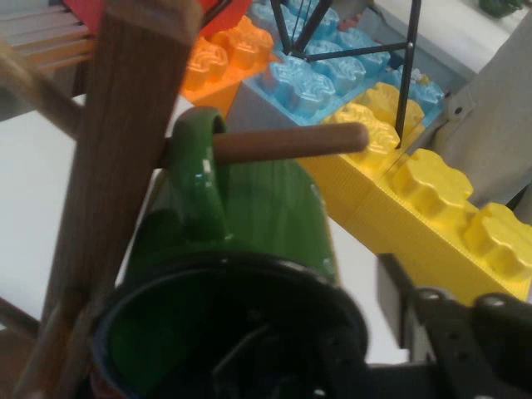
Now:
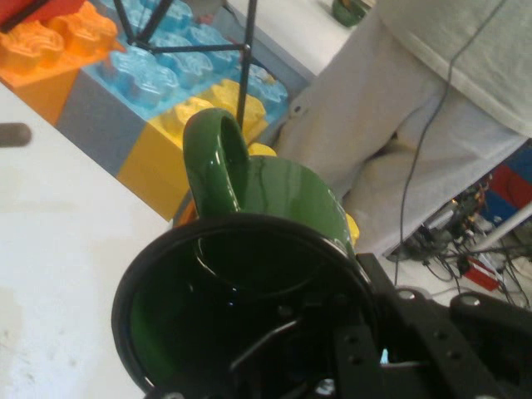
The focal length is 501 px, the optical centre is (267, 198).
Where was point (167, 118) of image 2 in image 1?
[327, 126]
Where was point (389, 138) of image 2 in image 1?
out of view
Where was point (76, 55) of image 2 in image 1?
[237, 68]
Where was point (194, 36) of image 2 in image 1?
[343, 41]
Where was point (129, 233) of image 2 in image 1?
hidden
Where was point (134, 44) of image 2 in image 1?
[290, 54]
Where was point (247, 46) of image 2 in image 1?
[411, 44]
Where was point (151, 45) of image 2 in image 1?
[306, 53]
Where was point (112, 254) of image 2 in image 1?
hidden
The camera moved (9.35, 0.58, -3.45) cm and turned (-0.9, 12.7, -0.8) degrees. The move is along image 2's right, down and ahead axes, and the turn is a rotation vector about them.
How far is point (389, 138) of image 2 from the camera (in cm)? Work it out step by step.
In image 1: out of view, so can't triangulate
Estimated depth ~ 111.1 cm
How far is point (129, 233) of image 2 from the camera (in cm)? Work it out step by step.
In image 1: hidden, so can't triangulate
Estimated depth ~ 58.2 cm
